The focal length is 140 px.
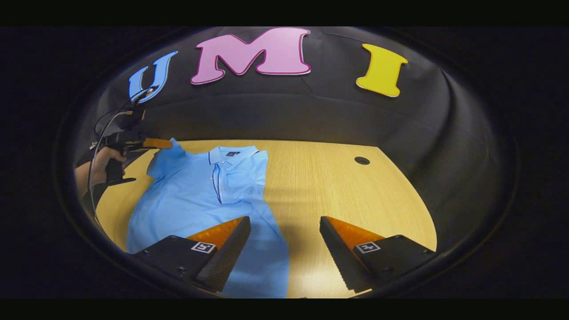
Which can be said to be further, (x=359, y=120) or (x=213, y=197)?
(x=359, y=120)

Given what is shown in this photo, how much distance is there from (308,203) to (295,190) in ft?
0.168

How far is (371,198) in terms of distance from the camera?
0.925 feet

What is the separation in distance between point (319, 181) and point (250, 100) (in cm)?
37.0

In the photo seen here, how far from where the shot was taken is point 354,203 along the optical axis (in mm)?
278

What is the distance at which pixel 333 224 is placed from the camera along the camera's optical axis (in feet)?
0.403

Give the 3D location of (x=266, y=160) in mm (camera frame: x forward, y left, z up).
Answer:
(408, 54, 35)

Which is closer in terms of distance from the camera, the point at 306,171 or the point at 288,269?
the point at 288,269

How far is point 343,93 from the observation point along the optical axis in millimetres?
331

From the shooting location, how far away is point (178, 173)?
0.353m

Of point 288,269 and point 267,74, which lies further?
point 267,74

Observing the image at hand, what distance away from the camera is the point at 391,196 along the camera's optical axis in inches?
10.97

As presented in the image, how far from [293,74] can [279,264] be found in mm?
523

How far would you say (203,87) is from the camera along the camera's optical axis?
309 millimetres

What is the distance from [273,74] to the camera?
11.66 inches

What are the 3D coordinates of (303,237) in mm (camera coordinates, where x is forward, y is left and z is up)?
(218, -34, -140)

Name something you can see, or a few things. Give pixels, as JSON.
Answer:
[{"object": "sleeve", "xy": [171, 150]}]

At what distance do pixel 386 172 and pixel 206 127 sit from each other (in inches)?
29.69
